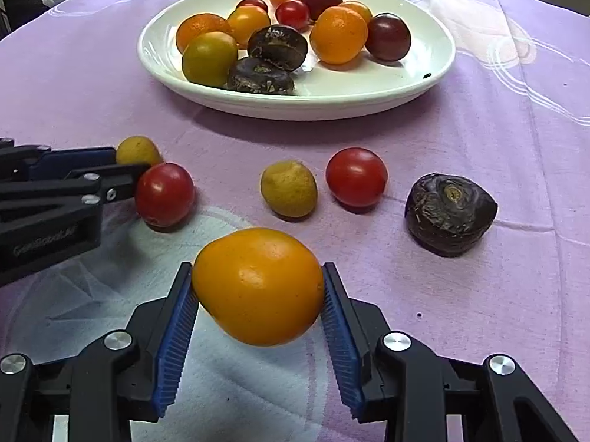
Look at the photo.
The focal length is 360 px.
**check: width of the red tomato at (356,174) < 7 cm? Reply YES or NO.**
YES

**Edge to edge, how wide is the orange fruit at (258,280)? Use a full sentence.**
For the orange fruit at (258,280), the width is 3.4 cm.

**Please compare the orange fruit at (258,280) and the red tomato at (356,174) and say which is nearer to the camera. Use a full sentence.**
Comparing the orange fruit at (258,280) and the red tomato at (356,174), the smaller distance from the camera belongs to the orange fruit.

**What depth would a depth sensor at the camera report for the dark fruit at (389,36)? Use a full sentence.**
The dark fruit at (389,36) sits 24.7 cm from the camera.

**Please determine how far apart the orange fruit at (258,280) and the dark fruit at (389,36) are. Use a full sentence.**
distance from the orange fruit at (258,280) to the dark fruit at (389,36) is roughly 22.7 cm

